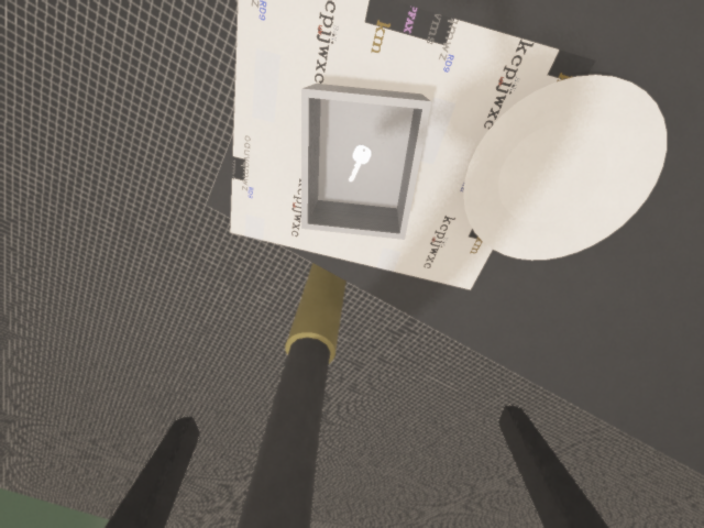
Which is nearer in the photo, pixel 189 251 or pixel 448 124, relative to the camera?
pixel 448 124

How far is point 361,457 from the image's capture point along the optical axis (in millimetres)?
2246

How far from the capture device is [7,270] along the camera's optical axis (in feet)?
5.141

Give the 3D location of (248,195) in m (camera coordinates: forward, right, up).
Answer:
(0.446, -0.143, 0.095)

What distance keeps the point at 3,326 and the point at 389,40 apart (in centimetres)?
250.2

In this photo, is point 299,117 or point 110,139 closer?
point 299,117

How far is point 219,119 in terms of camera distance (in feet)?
3.702

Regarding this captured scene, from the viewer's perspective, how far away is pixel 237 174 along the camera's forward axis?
431 millimetres

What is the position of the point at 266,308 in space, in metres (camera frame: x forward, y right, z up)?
(1.579, -0.415, -0.217)

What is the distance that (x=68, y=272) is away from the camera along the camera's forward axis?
1547mm

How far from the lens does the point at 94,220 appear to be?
1.383m

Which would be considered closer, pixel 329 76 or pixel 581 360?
pixel 329 76

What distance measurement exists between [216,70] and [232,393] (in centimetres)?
170.1

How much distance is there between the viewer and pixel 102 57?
3.454 feet

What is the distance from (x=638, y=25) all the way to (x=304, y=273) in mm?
1265

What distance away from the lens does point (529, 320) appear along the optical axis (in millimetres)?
531

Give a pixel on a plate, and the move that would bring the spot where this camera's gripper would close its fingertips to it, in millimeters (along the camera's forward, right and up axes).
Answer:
(564, 167), offset (289, 259, 167)

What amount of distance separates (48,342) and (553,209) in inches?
97.78

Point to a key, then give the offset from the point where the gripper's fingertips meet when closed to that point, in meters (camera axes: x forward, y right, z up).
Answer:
[360, 158], offset (0.298, 0.011, 0.181)

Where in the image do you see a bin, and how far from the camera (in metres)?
(373, 177), 0.418 metres
